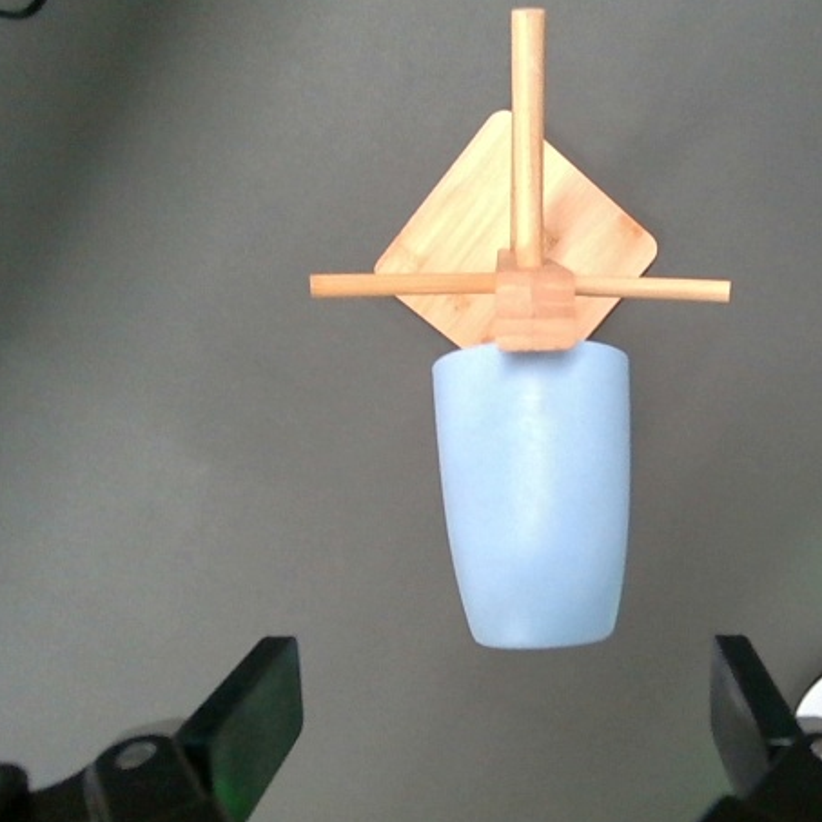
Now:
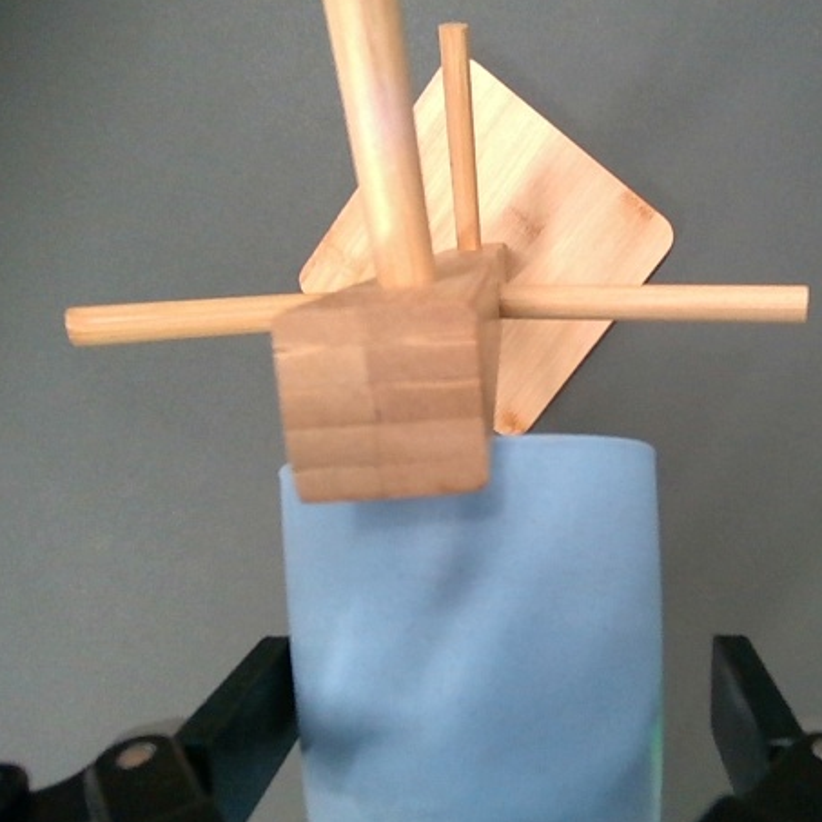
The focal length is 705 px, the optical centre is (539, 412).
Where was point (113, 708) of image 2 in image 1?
[199, 607]
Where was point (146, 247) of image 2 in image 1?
[256, 240]
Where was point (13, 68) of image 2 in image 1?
[170, 103]
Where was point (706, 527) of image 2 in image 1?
[675, 475]
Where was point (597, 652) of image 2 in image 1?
[611, 452]
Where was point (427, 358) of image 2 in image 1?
[555, 292]
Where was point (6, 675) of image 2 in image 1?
[116, 576]
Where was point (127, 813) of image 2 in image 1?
on the gripper
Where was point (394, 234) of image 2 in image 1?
[530, 243]
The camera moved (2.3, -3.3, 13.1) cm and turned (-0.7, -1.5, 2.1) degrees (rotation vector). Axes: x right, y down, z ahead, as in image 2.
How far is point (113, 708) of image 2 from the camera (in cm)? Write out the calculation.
Same point in image 1: (199, 607)
Lens distortion: small
With the camera's turn undone = (199, 607) rotated by (0.7, 1.5, -2.1) degrees = (230, 607)
Disparity in x = 230 - 113 = 117 px
Pixels from centre = 230 - 539 = -309 px
Depth = (focal length * move right - pixels from centre * move ahead) / disparity = (705 * 2.3 - (-309) * 13.1) / 117 = (1621.5 - (-4047.9)) / 117 = 5669.4 / 117 = 48.5 cm
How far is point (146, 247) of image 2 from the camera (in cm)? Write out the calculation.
Same point in image 1: (256, 240)
Lens distortion: small
With the camera's turn undone = (256, 240) rotated by (0.7, 1.5, -2.1) degrees = (270, 243)
Disparity in x = 270 - 146 = 124 px
Pixels from centre = 270 - 539 = -269 px
Depth = (focal length * move right - pixels from centre * move ahead) / disparity = (705 * 2.3 - (-269) * 13.1) / 124 = (1621.5 - (-3523.9)) / 124 = 5145.4 / 124 = 41.5 cm
